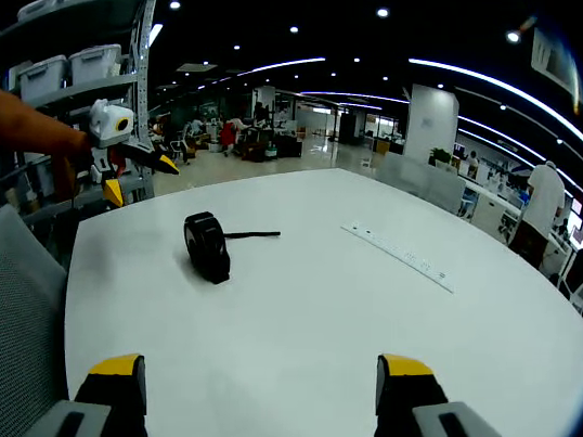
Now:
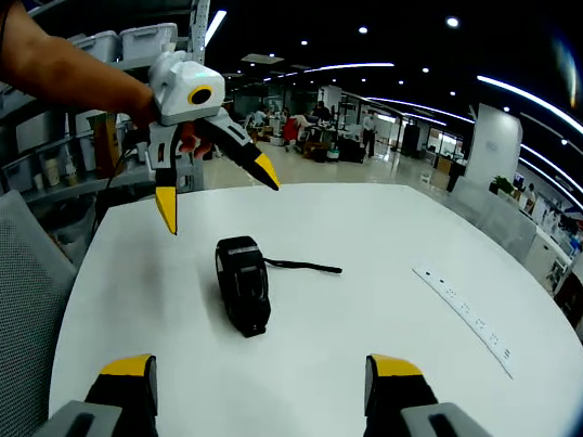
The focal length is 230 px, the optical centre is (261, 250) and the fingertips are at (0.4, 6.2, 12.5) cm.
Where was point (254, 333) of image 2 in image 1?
[221, 280]
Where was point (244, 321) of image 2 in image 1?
[212, 272]
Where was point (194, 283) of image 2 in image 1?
[169, 258]
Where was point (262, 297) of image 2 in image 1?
[222, 251]
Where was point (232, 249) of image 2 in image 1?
[197, 220]
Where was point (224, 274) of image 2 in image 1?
[193, 240]
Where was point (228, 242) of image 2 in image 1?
[193, 217]
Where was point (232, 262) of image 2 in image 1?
[198, 227]
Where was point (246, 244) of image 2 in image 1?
[206, 216]
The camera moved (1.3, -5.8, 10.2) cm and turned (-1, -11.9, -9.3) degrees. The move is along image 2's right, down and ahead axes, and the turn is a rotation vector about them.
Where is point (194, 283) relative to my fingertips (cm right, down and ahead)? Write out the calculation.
Same point in image 1: (169, 258)
Lens distortion: small
Corrected for the turn = (169, 258) rotated by (1, 11.9, 9.3) degrees = (221, 243)
Shift in y = 243 - 283 = -40 px
Pixels from centre = 243 - 250 = -7 px
Depth = (focal length * move down - pixels from centre * move ahead) / shift = (230 * (-5.8) - (-7) * 10.2) / (-40) = (-1334 - (-71.4)) / (-40) = -1262.6 / (-40) = 31.6 cm
Right of the camera: about -9.5 cm
Down from the camera: about 4.7 cm
From the fingertips = (right, down, depth) - fingertips = (-9.5, 4.7, 31.6) - (0.4, 6.2, 12.5) = (-9.9, -1.5, 19.1) cm
Between the fingers? no
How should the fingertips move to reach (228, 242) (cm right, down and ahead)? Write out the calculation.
Same point in image 1: (193, 217)
Lens distortion: too large to triangulate
Depth by eye: about 25.1 cm
Right of the camera = (x - centre x) * depth / focal length = (228 - 261) * 25.1 / 230 = -3.6 cm
Down from the camera = (y - centre y) * depth / focal length = (242 - 250) * 25.1 / 230 = -0.9 cm
From the fingertips = (right, down, depth) - fingertips = (-3.6, -0.9, 25.1) - (0.4, 6.2, 12.5) = (-4.0, -7.1, 12.6) cm
Between the fingers? no
